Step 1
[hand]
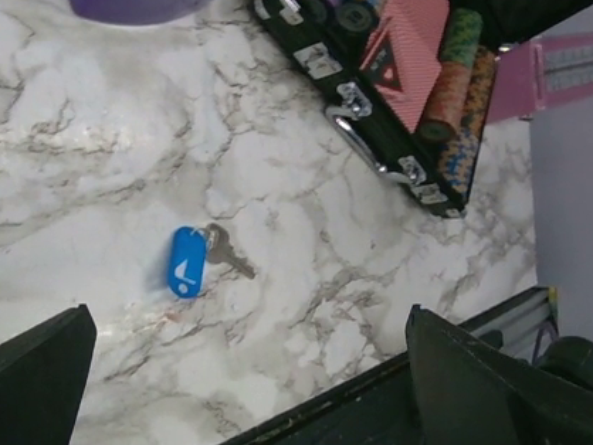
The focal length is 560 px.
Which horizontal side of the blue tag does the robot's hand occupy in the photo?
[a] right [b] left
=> a
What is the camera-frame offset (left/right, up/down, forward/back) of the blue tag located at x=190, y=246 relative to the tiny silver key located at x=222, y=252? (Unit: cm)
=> 1.6 centimetres to the left, 0.4 centimetres up and 2.8 centimetres back.
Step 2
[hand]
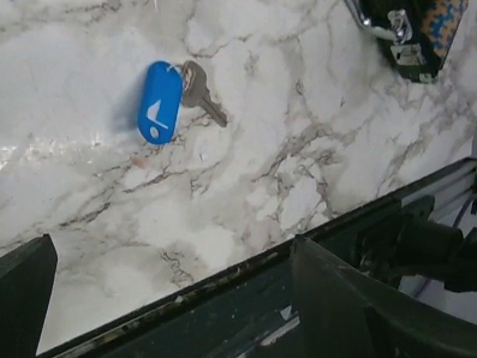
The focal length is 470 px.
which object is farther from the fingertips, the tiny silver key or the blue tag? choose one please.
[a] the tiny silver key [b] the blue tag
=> a
